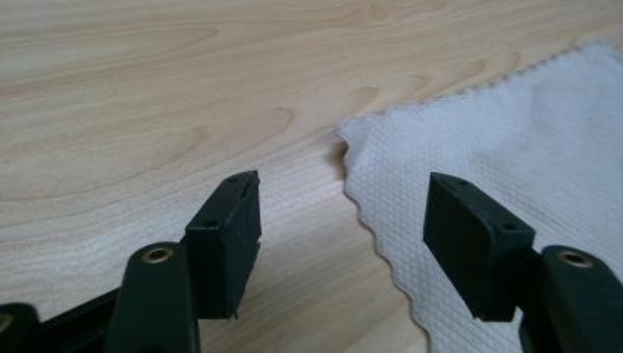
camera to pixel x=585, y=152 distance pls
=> Approx. 18.1 cm
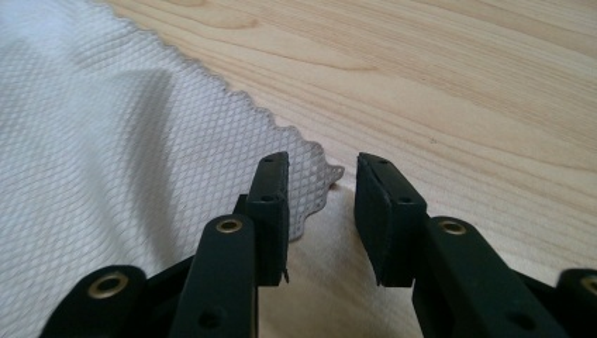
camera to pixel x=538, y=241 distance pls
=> Approx. 10.6 cm
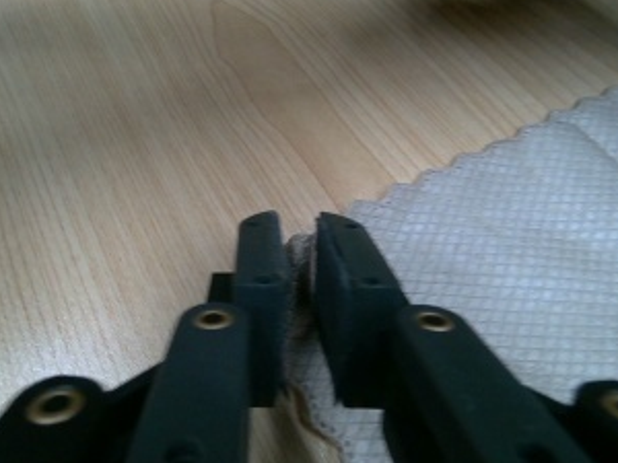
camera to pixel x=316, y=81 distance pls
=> Approx. 15.3 cm
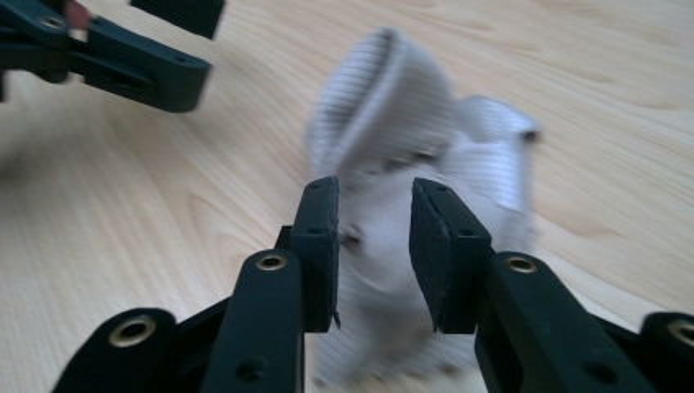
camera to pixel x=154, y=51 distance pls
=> Approx. 13.0 cm
